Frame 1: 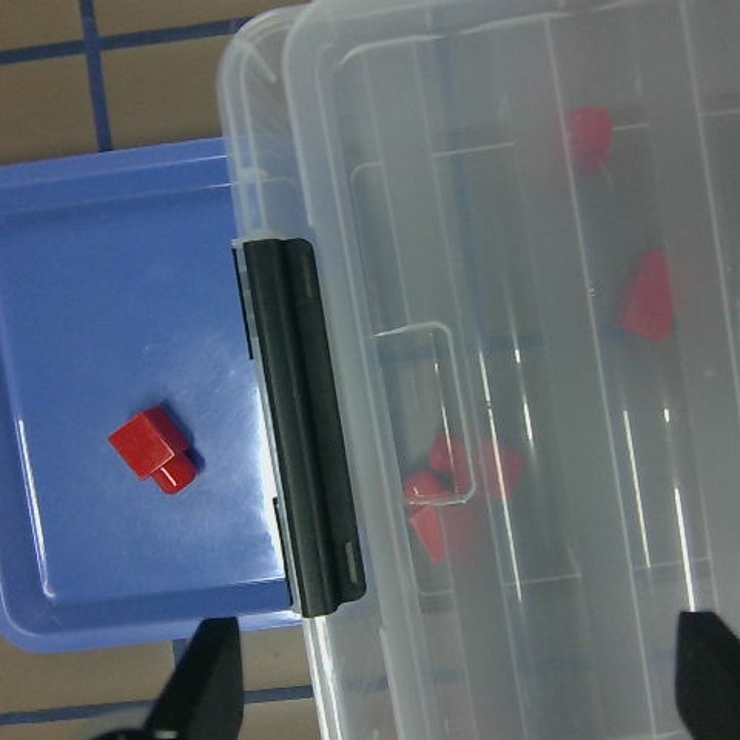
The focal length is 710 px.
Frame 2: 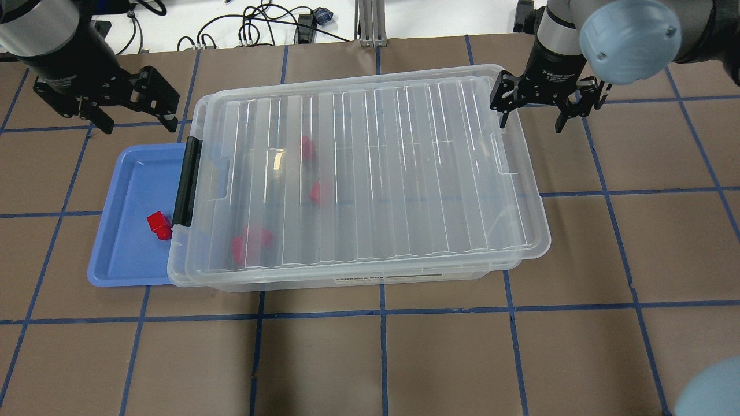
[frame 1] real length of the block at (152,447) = 2 in
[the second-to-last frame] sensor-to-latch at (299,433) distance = 13 in
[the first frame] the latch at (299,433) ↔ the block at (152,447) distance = 8 in
